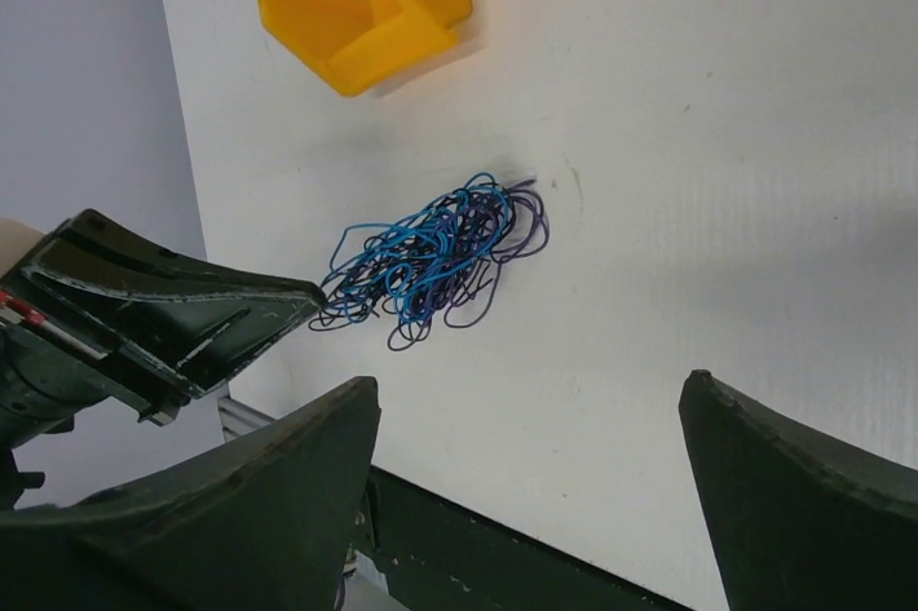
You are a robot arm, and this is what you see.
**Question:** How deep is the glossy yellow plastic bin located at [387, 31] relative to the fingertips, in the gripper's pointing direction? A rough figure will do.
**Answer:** Approx. 10 in

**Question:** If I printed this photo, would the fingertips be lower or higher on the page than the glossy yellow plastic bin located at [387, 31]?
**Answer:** Lower

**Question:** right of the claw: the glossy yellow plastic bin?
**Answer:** Nope

